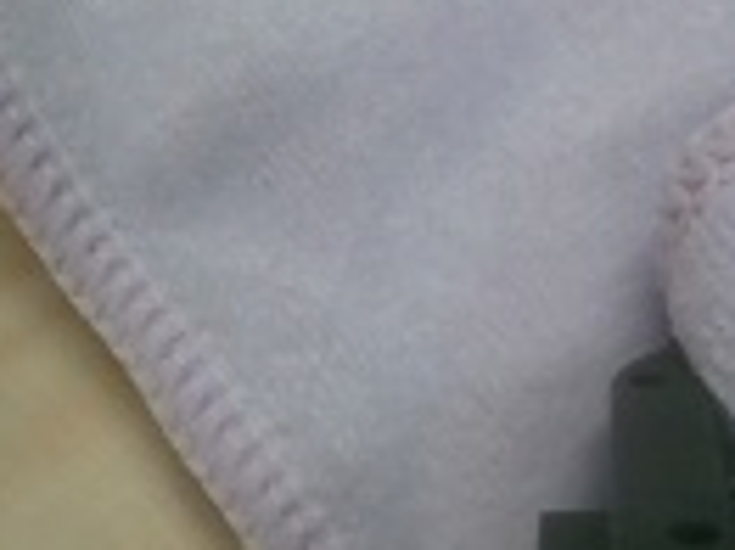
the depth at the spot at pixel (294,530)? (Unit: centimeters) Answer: 8.8
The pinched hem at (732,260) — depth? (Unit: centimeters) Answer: 10.7
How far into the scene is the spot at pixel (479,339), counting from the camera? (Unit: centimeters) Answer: 10.0
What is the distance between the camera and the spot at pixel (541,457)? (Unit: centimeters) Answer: 9.7
